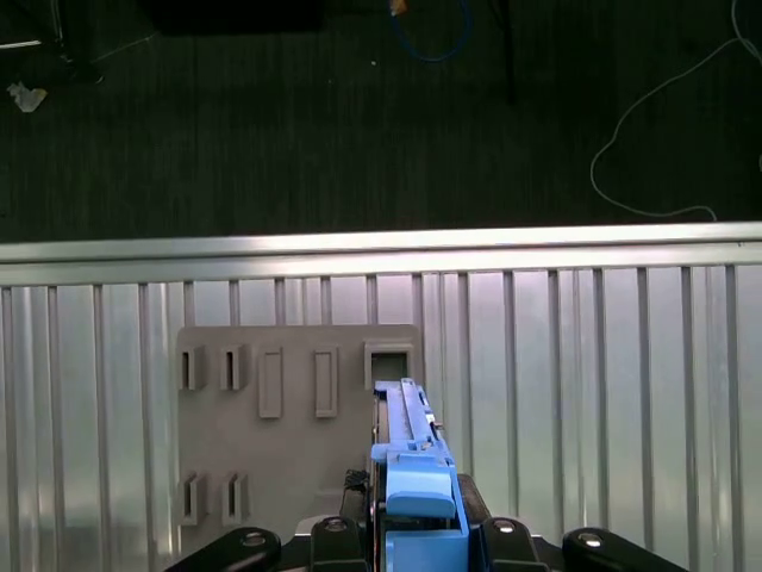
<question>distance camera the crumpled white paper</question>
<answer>120.0 centimeters</answer>
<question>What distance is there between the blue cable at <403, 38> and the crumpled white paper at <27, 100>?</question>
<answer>98.2 centimeters</answer>
